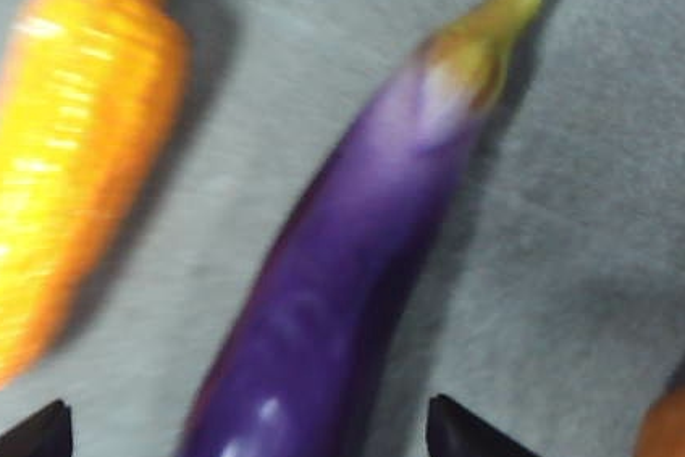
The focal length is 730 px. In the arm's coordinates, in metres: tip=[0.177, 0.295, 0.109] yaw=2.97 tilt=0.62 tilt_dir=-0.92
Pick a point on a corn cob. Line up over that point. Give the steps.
Corn cob: pixel (50, 184)
Going straight down, the gripper lands at: (357, 380)
Error right in the picture ≈ -0.087 m
Error up in the picture ≈ 0.049 m
Picture right, in the arm's axes = (cos(yaw), sin(yaw)) = (cos(2.97), sin(2.97)) = (-0.985, 0.171)
Picture up, in the arm's axes = (-sin(yaw), cos(yaw)) = (-0.171, -0.985)
Move = error right * picture right + error up * picture up = -0.087 * (-0.985, 0.171) + 0.049 * (-0.171, -0.985) = (0.077, -0.063) m
Goal = tip + move = (0.177, 0.295) + (0.077, -0.063) = (0.254, 0.232) m
Distance to move = sqrt(0.077^2 + (-0.063)^2) = 0.099 m
Lined up already (within 0.02 m)? 0.099 >= 0.02, so no
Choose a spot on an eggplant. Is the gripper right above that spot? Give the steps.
Eggplant: pixel (317, 347)
Going straight down, the gripper lands at: (357, 380)
Error right in the picture ≈ -0.007 m
Error up in the picture ≈ 0.008 m
Picture right, in the arm's axes = (cos(yaw), sin(yaw)) = (cos(2.97), sin(2.97)) = (-0.985, 0.171)
Picture up, in the arm's axes = (-sin(yaw), cos(yaw)) = (-0.171, -0.985)
Move = error right * picture right + error up * picture up = -0.007 * (-0.985, 0.171) + 0.008 * (-0.171, -0.985) = (0.006, -0.009) m
Goal = tip + move = (0.177, 0.295) + (0.006, -0.009) = (0.183, 0.286) m
Distance to move = sqrt(0.006^2 + (-0.009)^2) = 0.011 m
Lined up (within 0.02 m)? 0.011 < 0.02, so yes
